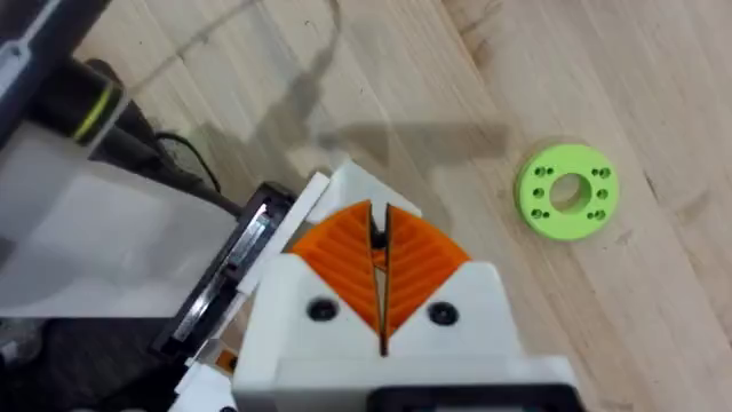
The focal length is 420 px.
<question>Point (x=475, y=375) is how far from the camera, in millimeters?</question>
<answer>94 mm</answer>
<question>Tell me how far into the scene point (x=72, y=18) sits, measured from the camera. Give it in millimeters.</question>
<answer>104 mm</answer>
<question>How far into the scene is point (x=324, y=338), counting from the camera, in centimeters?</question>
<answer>10.6 cm</answer>
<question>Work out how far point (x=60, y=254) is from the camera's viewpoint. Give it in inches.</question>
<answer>5.6 in</answer>
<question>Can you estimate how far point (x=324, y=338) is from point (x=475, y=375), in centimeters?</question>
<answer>3.8 cm</answer>
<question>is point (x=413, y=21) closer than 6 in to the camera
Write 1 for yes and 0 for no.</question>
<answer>0</answer>
